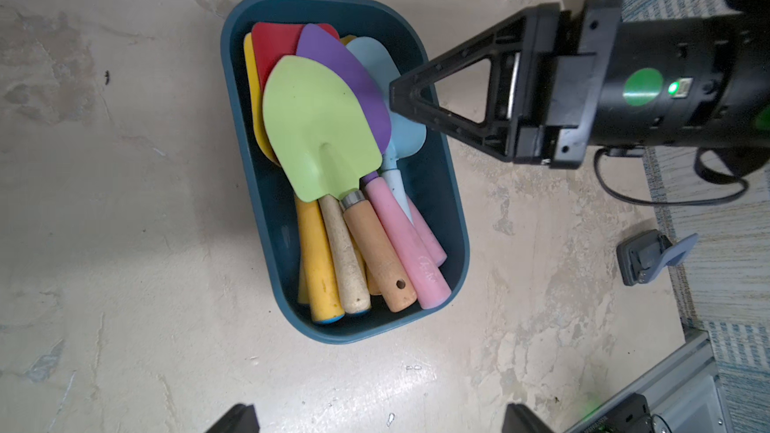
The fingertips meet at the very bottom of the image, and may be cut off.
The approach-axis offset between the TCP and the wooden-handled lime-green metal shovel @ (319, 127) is 17 centimeters.
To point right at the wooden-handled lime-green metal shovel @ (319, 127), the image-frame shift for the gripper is up.
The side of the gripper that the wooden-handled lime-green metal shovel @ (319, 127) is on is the left.
